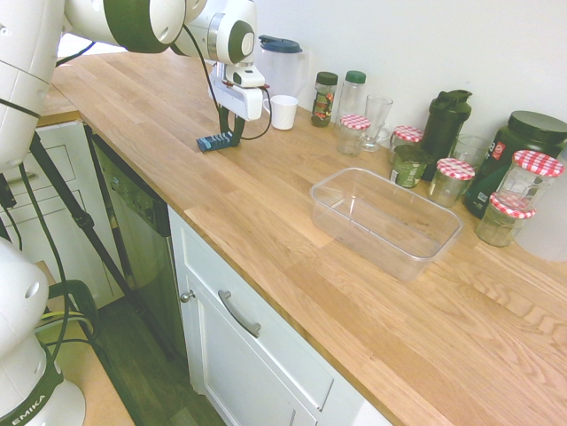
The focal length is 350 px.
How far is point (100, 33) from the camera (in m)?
0.362
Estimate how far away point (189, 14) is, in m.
0.520
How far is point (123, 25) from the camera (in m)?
0.340
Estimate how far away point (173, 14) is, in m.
0.359
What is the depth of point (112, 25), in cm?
34.3
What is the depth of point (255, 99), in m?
0.823
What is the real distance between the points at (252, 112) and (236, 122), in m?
0.074
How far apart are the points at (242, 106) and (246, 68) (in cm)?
8.8
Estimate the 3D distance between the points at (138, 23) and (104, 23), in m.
0.037
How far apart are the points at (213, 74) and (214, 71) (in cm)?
1.2
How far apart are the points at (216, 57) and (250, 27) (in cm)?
9.4
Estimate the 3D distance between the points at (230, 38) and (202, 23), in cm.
6.5
